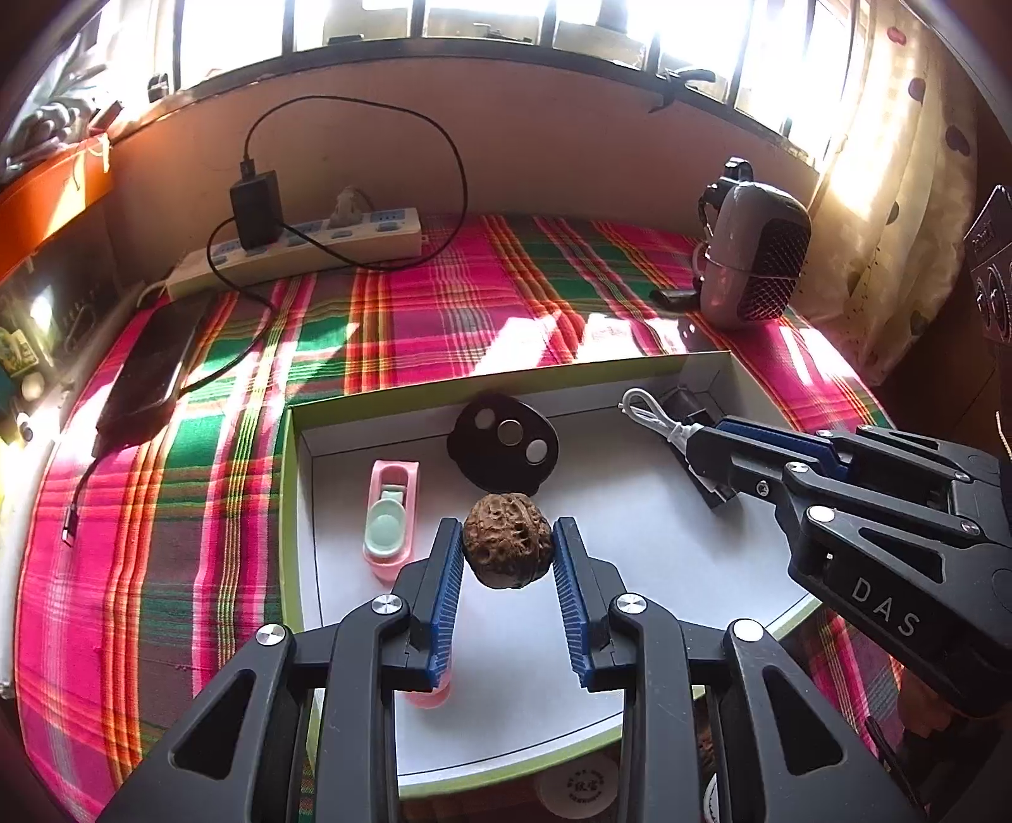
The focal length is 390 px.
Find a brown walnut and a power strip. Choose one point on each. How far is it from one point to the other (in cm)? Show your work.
Brown walnut: at (506, 547), depth ≈ 10.4 cm
Power strip: at (303, 244), depth ≈ 27.4 cm
Gap across the image ≈ 25.7 cm
Depth gap = 27.4 − 10.4 = 17.0 cm
Straight-line distance = √(gap across the image² + depth gap²) = √(25.7² + 17.0²) = 30.8 cm
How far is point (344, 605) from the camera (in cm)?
12.7
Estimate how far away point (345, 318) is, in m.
0.24
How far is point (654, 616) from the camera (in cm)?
7.2
